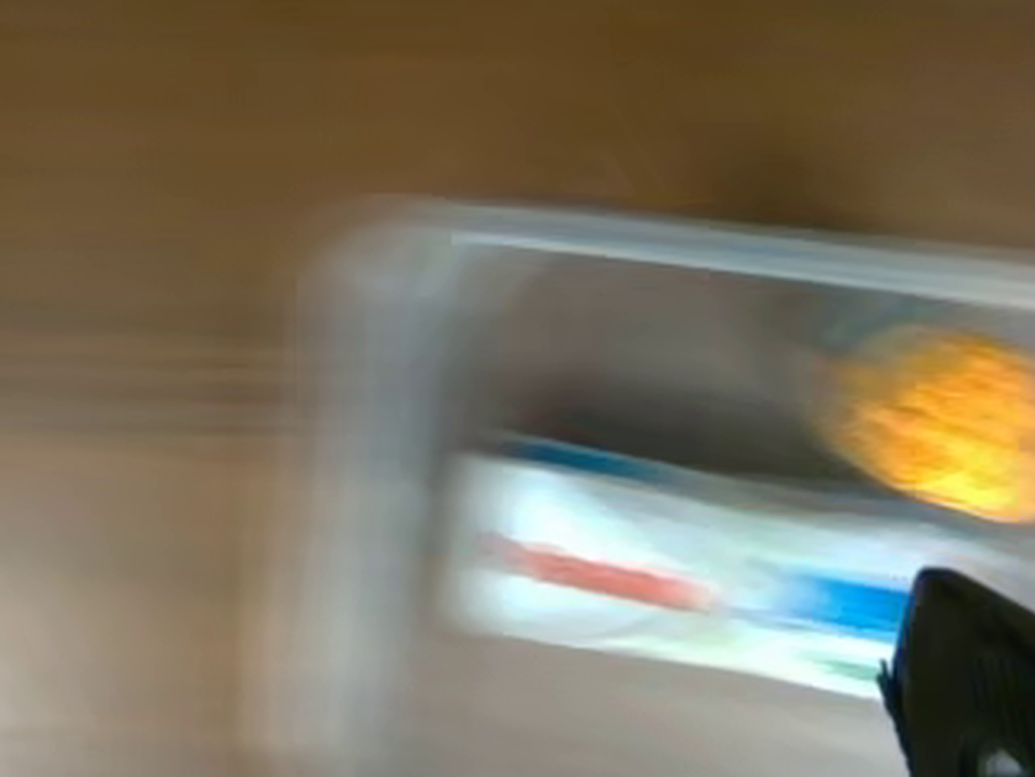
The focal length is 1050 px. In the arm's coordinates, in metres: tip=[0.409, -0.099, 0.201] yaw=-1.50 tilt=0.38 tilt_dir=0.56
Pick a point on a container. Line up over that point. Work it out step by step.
Container: pixel (575, 369)
Spot straight below the gripper: (533, 288)
Offset right in the picture ≈ 0.013 m
Offset up in the picture ≈ -0.023 m
Picture right, in the arm's axes = (cos(yaw), sin(yaw)) = (cos(-1.50), sin(-1.50)) = (0.071, -0.997)
Picture up, in the arm's axes = (-sin(yaw), cos(yaw)) = (0.997, 0.071)
Move = offset right * picture right + offset up * picture up = 0.013 * (0.071, -0.997) + (-0.023) * (0.997, 0.071) = (-0.022, -0.015) m
New position = tip + move = (0.409, -0.099) + (-0.022, -0.015) = (0.387, -0.114) m
Length of the move = sqrt((-0.022)^2 + (-0.015)^2) = 0.027 m
Lined up already (within 0.02 m)? 0.027 >= 0.02, so no
